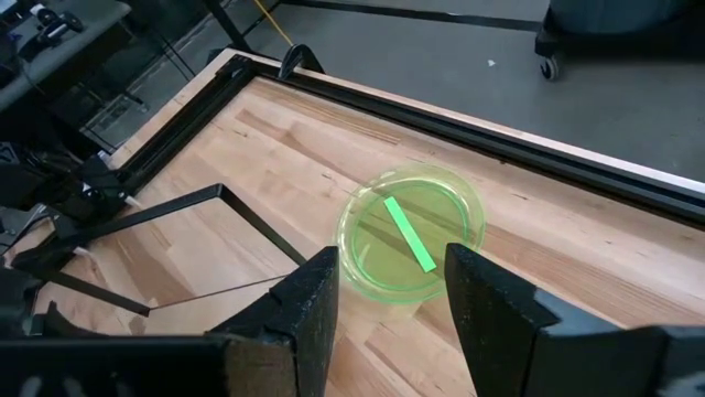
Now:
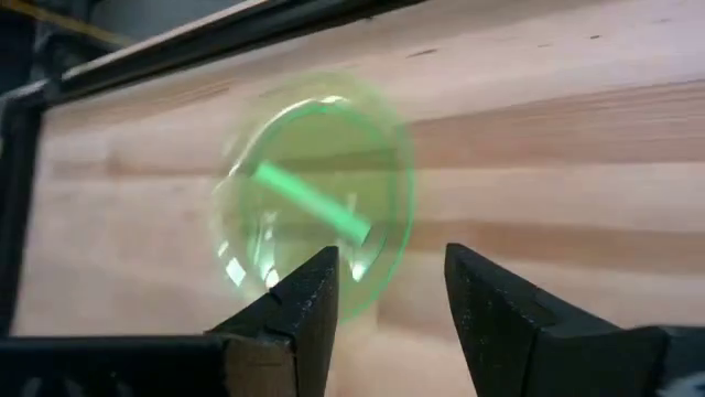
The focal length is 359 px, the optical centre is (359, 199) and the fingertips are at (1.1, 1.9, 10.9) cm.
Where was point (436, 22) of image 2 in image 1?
[536, 187]
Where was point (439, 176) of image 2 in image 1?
[491, 259]
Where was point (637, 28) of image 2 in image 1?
[630, 251]
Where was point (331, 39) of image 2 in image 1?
[473, 158]
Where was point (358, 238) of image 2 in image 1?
[425, 267]
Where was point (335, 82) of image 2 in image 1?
[463, 181]
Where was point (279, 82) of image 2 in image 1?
[430, 160]
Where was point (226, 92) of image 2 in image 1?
[392, 144]
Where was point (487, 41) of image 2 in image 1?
[557, 212]
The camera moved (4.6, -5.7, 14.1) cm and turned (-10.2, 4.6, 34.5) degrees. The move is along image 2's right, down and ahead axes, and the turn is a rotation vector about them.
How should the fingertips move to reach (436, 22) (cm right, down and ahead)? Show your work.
Same point in image 1: (536, 187)
Lens distortion: small
Corrected for the turn = (536, 187) rotated by (10.2, -4.6, -34.5) degrees = (453, 35)
Shift in x = 453 − 436 = 17 px
Pixels from centre = 453 − 359 = 94 px
Depth = (focal length × move right − pixels from centre × move ahead) ÷ shift = (359 × 4.6 − 94 × 14.1) ÷ 17 = (1651.4 − 1325.4) ÷ 17 = 326 ÷ 17 = 19.2 cm
Right of the camera = (x − centre x) × depth ÷ focal length = (436 − 359) × 19.2 ÷ 359 = 4.1 cm
Down from the camera = (y − centre y) × depth ÷ focal length = (22 − 199) × 19.2 ÷ 359 = -9.5 cm
From the fingertips = (right, down, depth) − fingertips = (4.1, -9.5, 19.2) − (1.1, 1.9, 10.9) = (3.0, -11.4, 8.3) cm
Between the fingers? no
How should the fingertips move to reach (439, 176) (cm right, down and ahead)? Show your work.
Same point in image 1: (491, 259)
Lens distortion: small
Corrected for the turn = (491, 259) rotated by (10.2, -4.6, -34.5) degrees = (453, 123)
Shift in y = 123 − 176 = -53 px
Pixels from centre = 123 − 199 = -76 px
Depth = (focal length × move down − pixels from centre × move ahead) ÷ shift = (359 × (-5.7) − (-76) × 14.1) ÷ (-53) = (-2046.3 − (-1071.6)) ÷ (-53) = -974.7 ÷ (-53) = 18.4 cm
Right of the camera = (x − centre x) × depth ÷ focal length = (439 − 359) × 18.4 ÷ 359 = 4.1 cm
Down from the camera = (y − centre y) × depth ÷ focal length = (176 − 199) × 18.4 ÷ 359 = -1.2 cm
From the fingertips = (right, down, depth) − fingertips = (4.1, -1.2, 18.4) − (1.1, 1.9, 10.9) = (3.0, -3.1, 7.5) cm
Between the fingers? no
